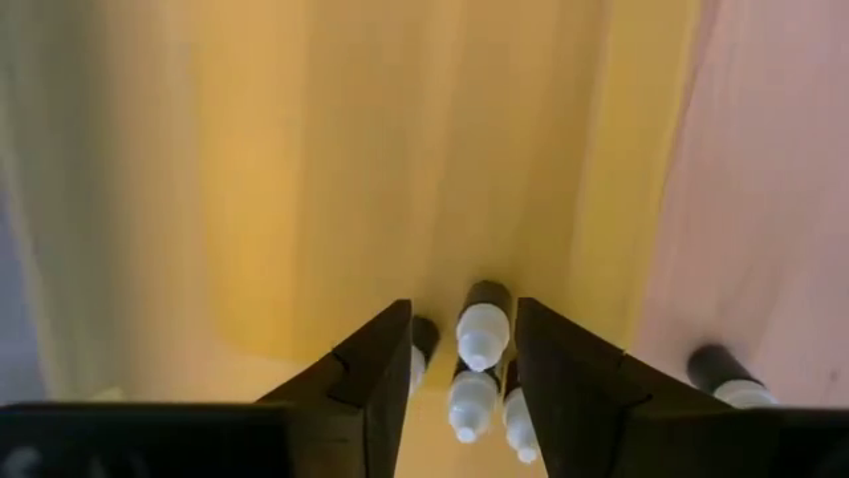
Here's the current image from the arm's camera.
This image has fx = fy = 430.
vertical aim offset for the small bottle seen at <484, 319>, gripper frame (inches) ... 0.6 down
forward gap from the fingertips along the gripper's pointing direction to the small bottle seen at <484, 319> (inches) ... 1.1
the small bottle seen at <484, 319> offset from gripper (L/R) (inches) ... 0.3 right
